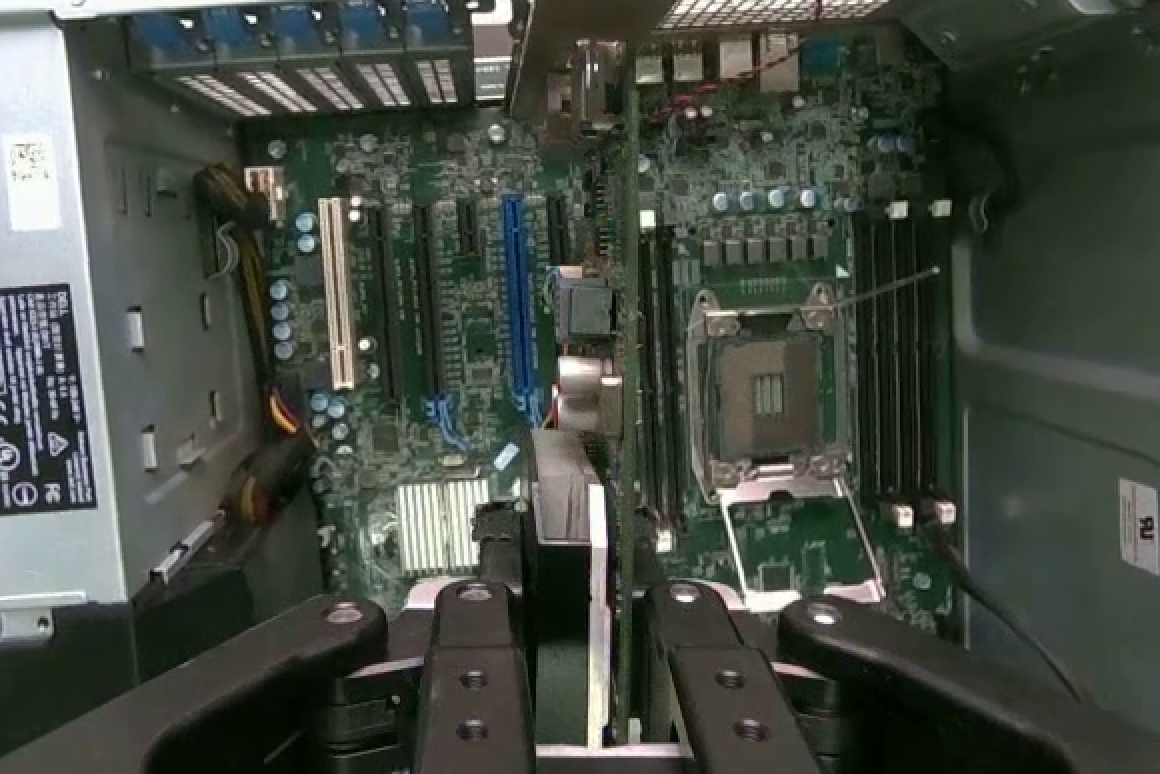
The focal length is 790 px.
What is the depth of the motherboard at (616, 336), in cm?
37.4
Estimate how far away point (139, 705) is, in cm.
8.1
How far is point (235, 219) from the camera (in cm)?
29.9
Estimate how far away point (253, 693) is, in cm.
8.5
